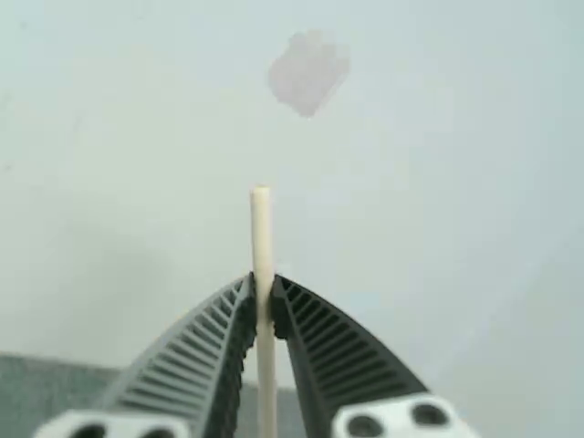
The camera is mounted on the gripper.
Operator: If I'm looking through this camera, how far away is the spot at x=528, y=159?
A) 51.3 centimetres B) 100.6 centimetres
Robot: A) 51.3 centimetres
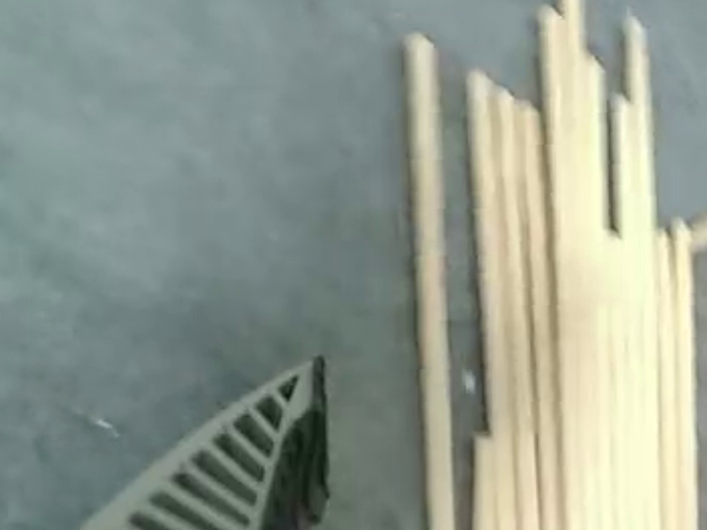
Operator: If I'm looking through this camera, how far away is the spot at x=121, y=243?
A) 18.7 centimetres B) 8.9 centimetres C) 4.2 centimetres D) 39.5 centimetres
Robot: A) 18.7 centimetres
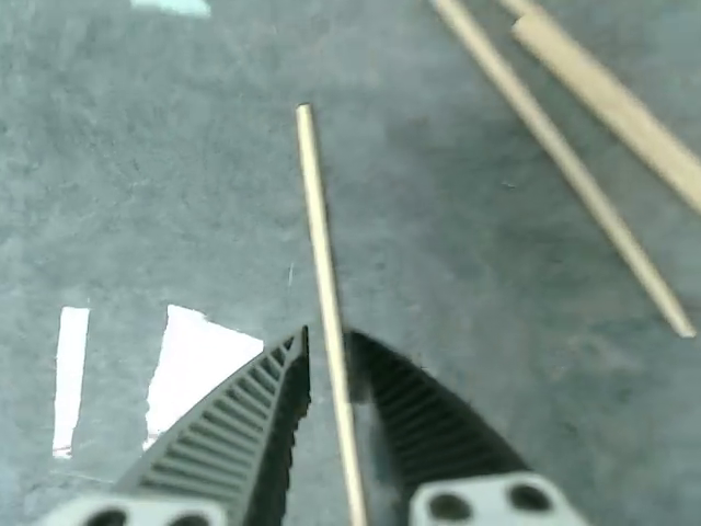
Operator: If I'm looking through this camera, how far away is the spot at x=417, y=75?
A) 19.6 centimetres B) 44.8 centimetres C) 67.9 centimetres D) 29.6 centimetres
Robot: A) 19.6 centimetres
